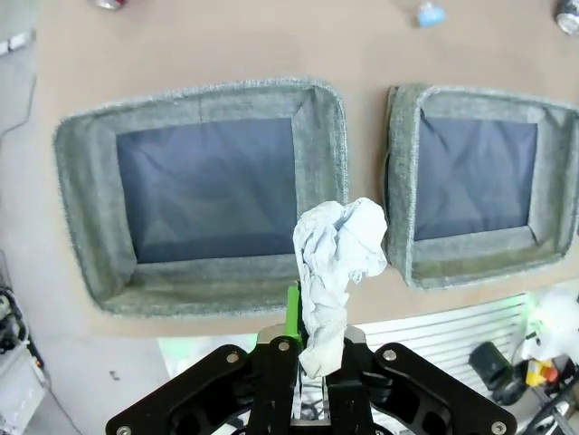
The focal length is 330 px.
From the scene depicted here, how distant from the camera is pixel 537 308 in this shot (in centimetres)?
63.3

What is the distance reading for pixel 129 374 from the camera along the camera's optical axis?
1532mm

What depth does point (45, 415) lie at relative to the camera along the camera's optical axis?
1691mm

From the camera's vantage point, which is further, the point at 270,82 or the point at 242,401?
the point at 270,82

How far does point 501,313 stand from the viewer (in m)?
0.650

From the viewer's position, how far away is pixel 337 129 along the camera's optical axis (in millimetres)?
279

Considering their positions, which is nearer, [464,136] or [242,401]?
[242,401]

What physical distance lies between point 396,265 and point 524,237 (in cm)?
24.3

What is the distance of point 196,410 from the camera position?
9.1 centimetres

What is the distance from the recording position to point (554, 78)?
1.132 feet

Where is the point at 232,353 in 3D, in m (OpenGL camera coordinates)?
(-0.021, -0.046, -0.107)

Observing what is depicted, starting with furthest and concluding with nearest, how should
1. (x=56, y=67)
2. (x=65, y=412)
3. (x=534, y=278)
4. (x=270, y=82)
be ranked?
(x=65, y=412), (x=534, y=278), (x=56, y=67), (x=270, y=82)

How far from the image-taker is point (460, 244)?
0.408 metres

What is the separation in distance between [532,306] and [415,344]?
334 mm

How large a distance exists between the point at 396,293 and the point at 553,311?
0.528 m

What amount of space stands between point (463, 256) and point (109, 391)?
2029mm

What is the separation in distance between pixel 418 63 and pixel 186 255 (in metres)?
0.363

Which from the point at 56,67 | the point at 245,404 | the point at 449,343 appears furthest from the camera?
the point at 449,343

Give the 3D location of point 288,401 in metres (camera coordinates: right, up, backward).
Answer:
(-0.001, -0.052, -0.086)

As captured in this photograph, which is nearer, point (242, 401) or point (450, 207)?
point (242, 401)

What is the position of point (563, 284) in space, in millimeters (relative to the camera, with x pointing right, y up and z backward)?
(703, -160, -630)

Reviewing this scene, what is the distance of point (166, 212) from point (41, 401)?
2278 millimetres

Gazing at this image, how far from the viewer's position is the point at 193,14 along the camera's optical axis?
0.305m
